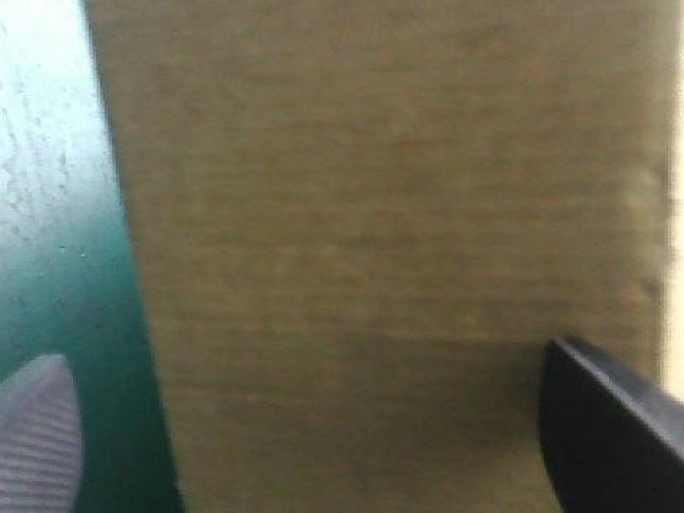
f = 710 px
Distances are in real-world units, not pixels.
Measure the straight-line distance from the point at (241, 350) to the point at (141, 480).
206 millimetres
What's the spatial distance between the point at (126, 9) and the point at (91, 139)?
239 millimetres
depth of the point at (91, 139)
342 millimetres
